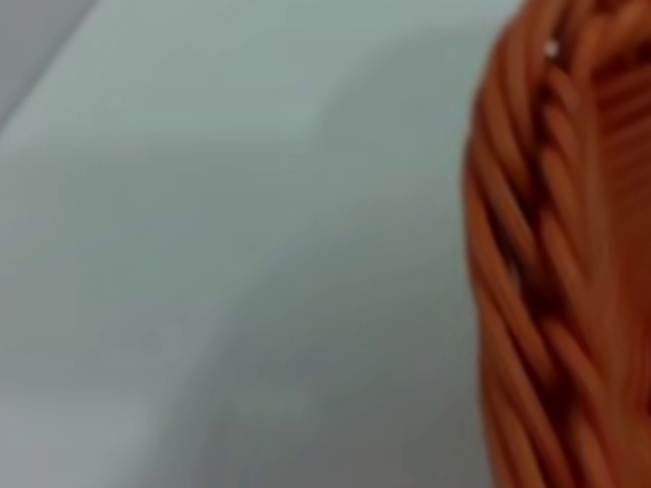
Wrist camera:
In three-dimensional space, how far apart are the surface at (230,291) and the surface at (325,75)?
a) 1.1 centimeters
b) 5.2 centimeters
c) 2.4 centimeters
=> b
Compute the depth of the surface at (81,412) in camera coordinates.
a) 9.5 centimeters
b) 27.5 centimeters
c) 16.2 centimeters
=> b
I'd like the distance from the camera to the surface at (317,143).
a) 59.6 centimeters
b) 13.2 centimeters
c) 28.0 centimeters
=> c
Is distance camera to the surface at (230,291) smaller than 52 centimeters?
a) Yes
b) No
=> a
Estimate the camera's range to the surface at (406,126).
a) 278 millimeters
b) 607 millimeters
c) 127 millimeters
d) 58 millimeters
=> a
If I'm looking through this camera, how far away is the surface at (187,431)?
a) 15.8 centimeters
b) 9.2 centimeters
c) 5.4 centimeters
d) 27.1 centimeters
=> d
